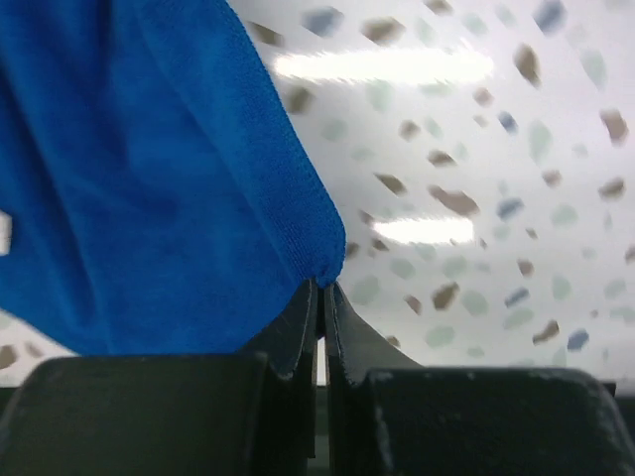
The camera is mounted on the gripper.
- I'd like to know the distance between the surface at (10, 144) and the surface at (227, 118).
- 12.6 centimeters
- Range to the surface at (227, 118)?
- 18.5 centimeters
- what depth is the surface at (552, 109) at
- 21.6 centimeters
